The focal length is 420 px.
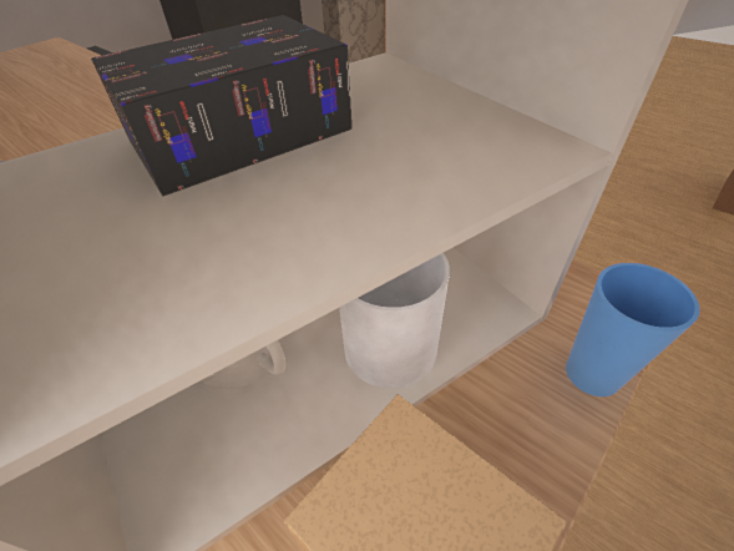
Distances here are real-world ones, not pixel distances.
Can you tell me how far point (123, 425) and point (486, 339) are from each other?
339 mm

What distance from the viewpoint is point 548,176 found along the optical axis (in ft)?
0.92

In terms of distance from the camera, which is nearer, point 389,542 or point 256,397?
point 389,542

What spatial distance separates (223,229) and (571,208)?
0.891 ft

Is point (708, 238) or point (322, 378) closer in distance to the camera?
point (322, 378)

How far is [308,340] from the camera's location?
416 mm

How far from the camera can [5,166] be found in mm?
314

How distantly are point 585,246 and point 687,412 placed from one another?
763 mm

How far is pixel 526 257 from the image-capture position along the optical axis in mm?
412

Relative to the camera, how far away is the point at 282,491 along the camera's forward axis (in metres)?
0.32

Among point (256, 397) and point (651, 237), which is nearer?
point (256, 397)

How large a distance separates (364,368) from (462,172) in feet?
0.60

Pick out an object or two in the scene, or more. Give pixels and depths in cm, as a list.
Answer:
- box [228, 97]: 26.5 cm
- mug [396, 332]: 31.7 cm
- cup [624, 339]: 31.2 cm

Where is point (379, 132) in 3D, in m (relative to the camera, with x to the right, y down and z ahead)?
(0.010, -0.112, 0.331)

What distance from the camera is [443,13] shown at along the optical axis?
0.37 metres

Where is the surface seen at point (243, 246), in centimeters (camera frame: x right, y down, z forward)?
(-7.2, -1.7, 24.1)

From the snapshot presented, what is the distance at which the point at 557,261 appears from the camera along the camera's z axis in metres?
0.38

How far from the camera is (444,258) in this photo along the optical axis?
0.33m
